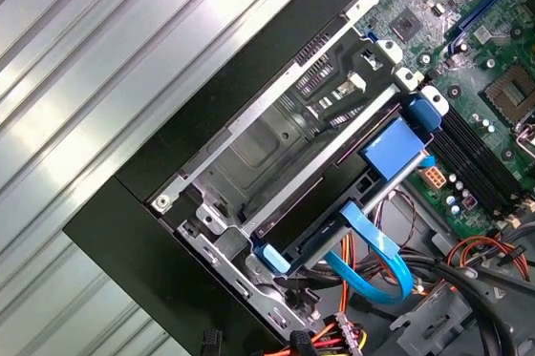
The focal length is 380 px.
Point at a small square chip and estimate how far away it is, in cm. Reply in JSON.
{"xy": [407, 25], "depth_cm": 32.2}
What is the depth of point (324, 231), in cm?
19.6
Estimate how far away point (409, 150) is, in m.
0.19
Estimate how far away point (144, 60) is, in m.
0.34
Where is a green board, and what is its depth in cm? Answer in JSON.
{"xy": [466, 72], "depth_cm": 32.8}
